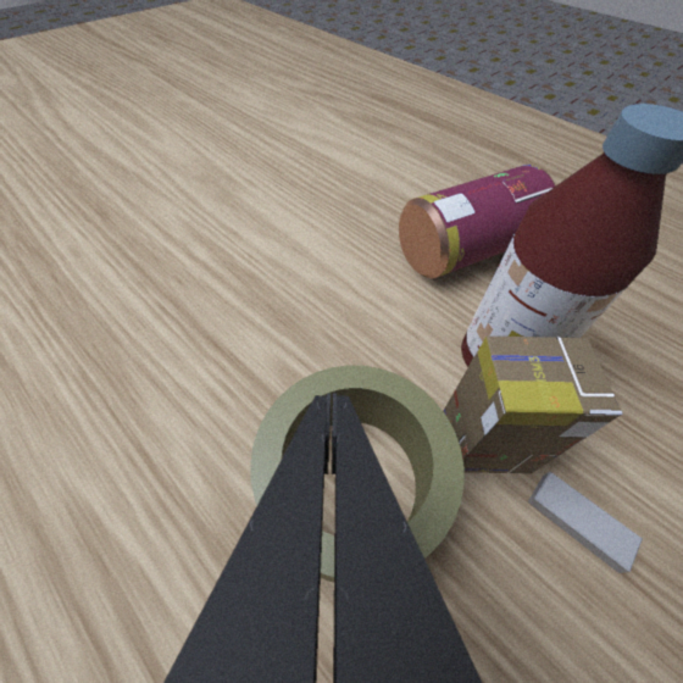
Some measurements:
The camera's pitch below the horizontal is 55°.
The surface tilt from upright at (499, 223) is 34°.
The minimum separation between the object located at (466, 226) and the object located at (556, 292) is 4.2 cm.
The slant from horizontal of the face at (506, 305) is 90°.
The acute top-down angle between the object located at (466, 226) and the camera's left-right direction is 27°.
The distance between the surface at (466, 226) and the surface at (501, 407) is 16.7 cm.
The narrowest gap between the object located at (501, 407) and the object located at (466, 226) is 10.9 cm.
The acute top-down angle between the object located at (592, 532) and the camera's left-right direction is 42°.
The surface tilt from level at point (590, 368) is 0°.
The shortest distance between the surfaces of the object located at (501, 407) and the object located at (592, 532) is 0.6 cm.
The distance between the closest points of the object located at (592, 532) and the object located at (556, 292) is 5.8 cm.
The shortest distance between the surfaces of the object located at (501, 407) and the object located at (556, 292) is 1.7 cm.
